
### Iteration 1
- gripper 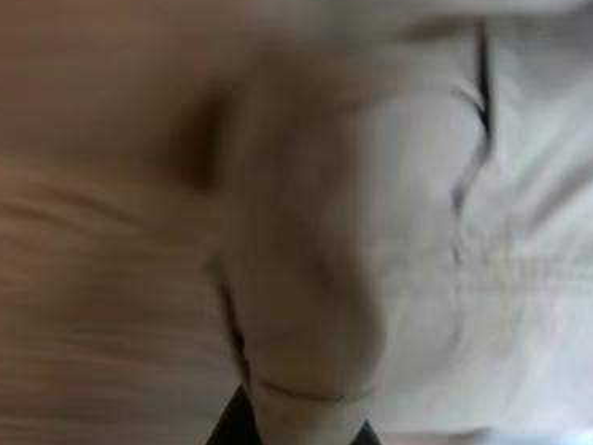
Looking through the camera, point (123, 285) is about 6.0 inches away.
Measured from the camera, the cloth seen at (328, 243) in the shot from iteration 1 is 5.9 inches away.

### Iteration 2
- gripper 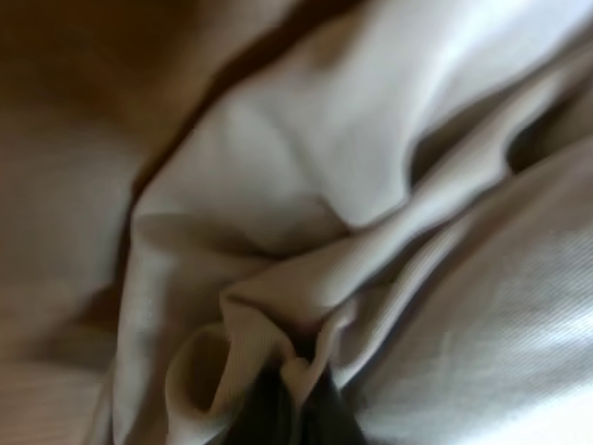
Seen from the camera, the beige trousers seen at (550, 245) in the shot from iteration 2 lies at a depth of 3.9 inches.
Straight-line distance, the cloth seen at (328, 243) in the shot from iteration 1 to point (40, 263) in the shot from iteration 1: 3.3 inches.
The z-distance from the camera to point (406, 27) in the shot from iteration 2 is 3.2 inches.
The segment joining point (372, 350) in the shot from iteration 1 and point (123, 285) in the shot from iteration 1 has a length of 3.0 inches.
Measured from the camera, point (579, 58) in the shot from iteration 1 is 5.6 inches away.
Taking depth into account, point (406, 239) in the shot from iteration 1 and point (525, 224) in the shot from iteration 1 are 1.4 inches apart.
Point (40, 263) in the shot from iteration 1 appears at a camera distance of 6.0 inches.
